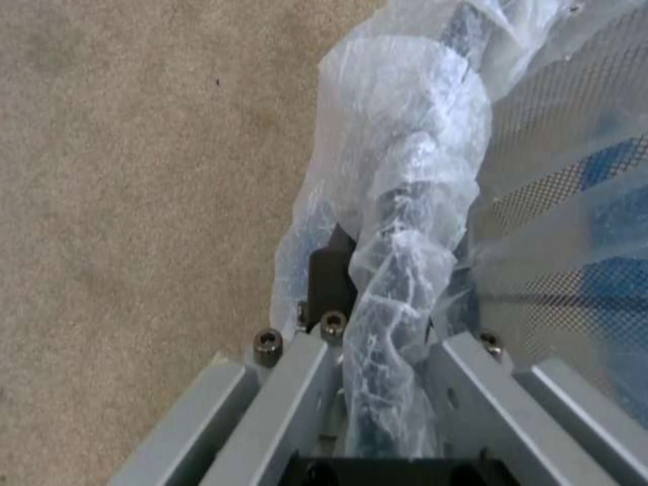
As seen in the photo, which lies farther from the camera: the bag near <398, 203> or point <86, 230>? point <86, 230>
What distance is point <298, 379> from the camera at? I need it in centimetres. 8.1 centimetres
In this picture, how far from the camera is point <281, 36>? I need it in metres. 0.354 metres
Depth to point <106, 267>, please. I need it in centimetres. 32.9 centimetres
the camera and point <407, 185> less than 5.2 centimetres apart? no
